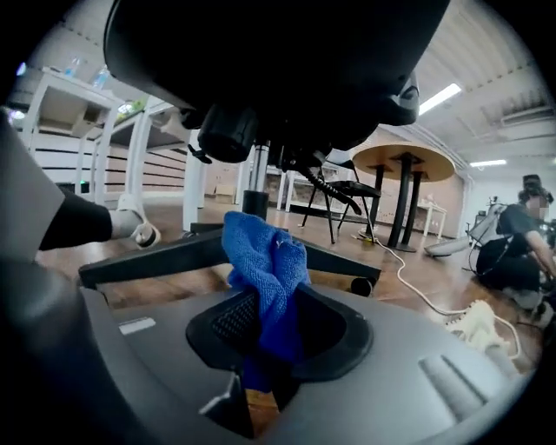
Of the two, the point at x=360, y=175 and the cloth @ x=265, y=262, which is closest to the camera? The cloth @ x=265, y=262
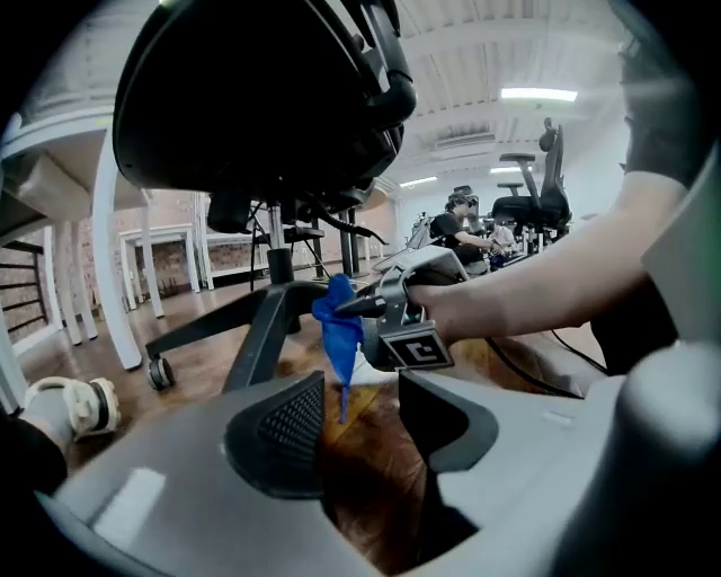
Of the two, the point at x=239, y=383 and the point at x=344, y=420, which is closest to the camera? The point at x=239, y=383
